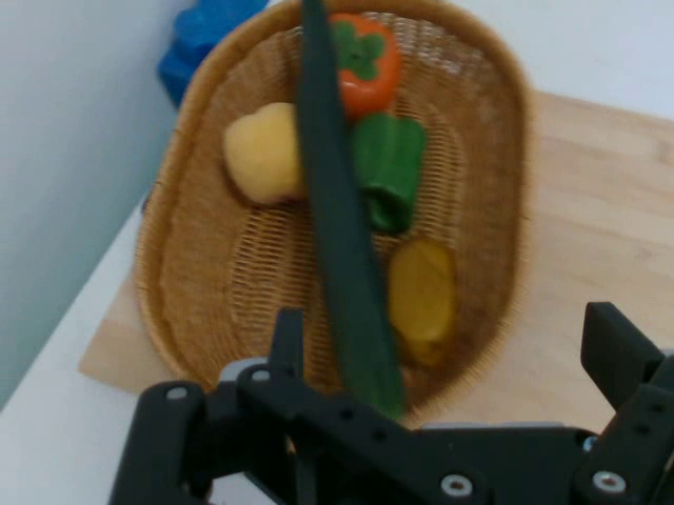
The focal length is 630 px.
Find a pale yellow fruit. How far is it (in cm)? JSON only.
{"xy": [263, 152], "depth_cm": 46.3}
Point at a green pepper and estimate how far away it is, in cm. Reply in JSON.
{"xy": [392, 167], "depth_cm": 46.0}
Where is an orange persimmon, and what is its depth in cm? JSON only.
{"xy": [368, 63], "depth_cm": 50.3}
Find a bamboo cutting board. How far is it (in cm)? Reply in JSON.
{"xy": [601, 209], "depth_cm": 50.5}
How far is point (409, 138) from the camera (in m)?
0.48
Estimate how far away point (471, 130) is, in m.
0.54
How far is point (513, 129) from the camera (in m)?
0.48
